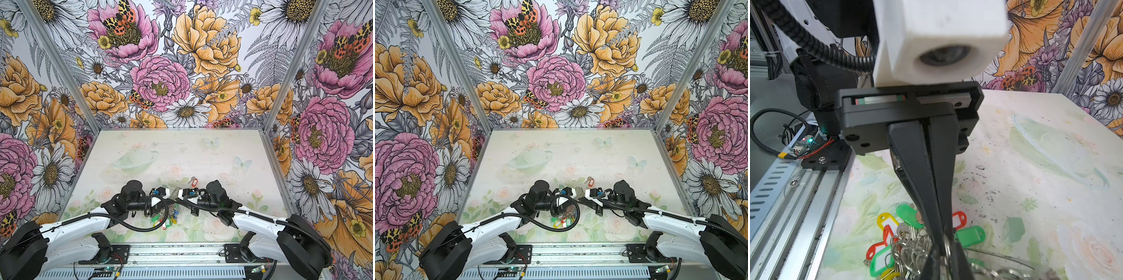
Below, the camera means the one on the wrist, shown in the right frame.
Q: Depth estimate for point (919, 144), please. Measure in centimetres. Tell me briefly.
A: It's 10.9 centimetres away.
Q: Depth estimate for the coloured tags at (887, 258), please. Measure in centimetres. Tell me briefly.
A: It's 20.6 centimetres away.
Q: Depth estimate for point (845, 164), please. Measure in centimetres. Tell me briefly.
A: It's 32.9 centimetres away.
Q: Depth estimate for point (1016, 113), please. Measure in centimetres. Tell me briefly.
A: It's 53.0 centimetres away.
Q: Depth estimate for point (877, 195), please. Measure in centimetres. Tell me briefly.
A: It's 28.5 centimetres away.
